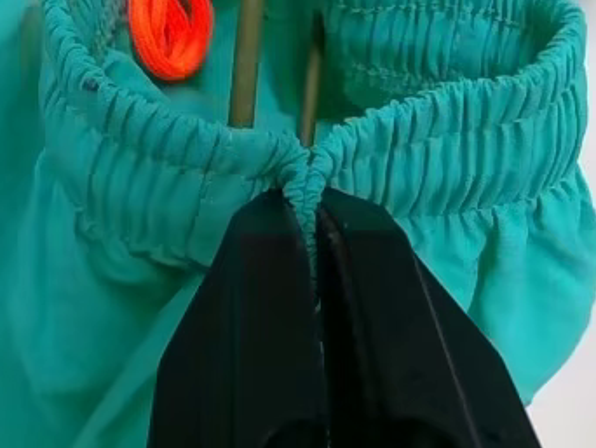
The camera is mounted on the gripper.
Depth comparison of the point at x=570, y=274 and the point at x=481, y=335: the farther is the point at x=570, y=274.
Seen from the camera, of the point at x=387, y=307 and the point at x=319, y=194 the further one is the point at x=319, y=194.
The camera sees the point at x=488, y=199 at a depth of 4.6 inches.
